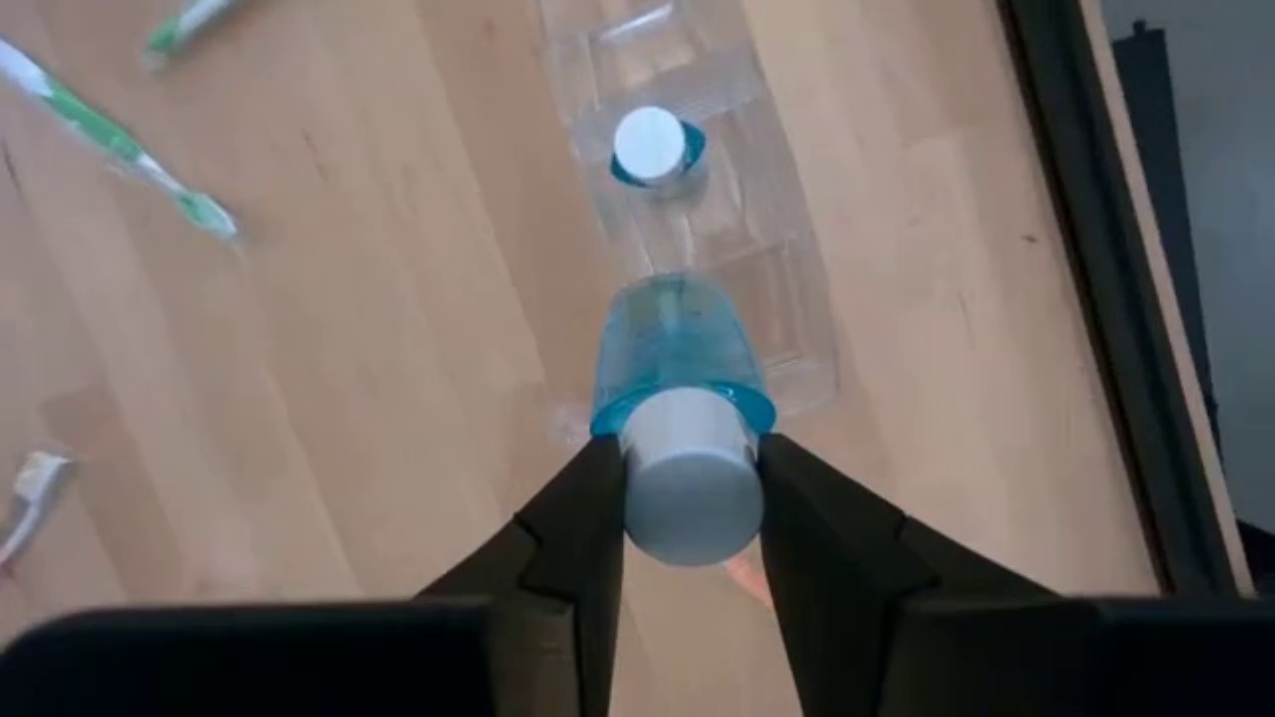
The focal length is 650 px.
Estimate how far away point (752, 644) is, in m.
0.323
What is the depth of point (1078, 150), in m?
0.262
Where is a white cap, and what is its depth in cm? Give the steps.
Pixel: (692, 496)
Opposite edges: (686, 390), (697, 565)
Size in the image = √((697 - 686)² + (565 - 390)²) = 175 px
Actual size ≈ 2.8 cm
Depth = focal length × actual size / size in the image = 650 × 2.8 / 175 = 10.4 cm
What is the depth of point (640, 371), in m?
0.121
